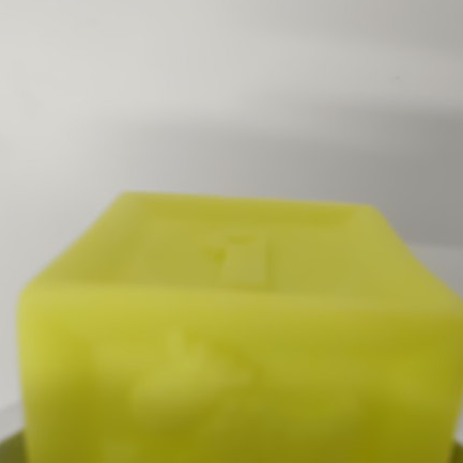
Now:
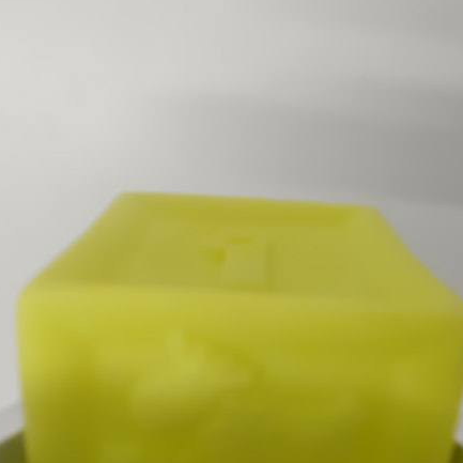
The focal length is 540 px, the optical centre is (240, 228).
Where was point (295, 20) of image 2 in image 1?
[310, 5]
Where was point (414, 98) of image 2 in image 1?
[462, 106]
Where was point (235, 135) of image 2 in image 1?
[232, 153]
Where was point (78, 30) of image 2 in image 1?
[28, 18]
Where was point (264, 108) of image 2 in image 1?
[269, 119]
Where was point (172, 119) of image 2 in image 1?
[152, 132]
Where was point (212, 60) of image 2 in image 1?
[202, 57]
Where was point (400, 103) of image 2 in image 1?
[444, 112]
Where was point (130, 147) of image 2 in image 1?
[99, 168]
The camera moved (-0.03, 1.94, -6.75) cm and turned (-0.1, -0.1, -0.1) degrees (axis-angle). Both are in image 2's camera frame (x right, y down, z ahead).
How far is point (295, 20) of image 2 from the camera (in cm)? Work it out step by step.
In image 1: (310, 5)
Lens distortion: small
Corrected for the turn = (310, 5) rotated by (0.1, 0.1, 0.1) degrees = (311, 4)
Parallax in x = 311 − 295 = 16 px
Pixels from centre = 311 − 240 = 71 px
Depth = (focal length × move right − pixels from centre × move ahead) ÷ parallax = (540 × (-0.03) − 71 × (-6.75)) ÷ 16 = (-16.2 − (-479.25)) ÷ 16 = 463.05 ÷ 16 = 28.9 cm
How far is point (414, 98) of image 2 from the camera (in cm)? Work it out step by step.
In image 1: (462, 106)
Lens distortion: small
Corrected for the turn = (462, 106) rotated by (0.1, 0.1, 0.1) degrees = (463, 105)
Parallax in x = 463 − 414 = 49 px
Pixels from centre = 463 − 240 = 223 px
Depth = (focal length × move right − pixels from centre × move ahead) ÷ parallax = (540 × (-0.03) − 223 × (-6.75)) ÷ 49 = (-16.2 − (-1505.25)) ÷ 49 = 1489.05 ÷ 49 = 30.4 cm
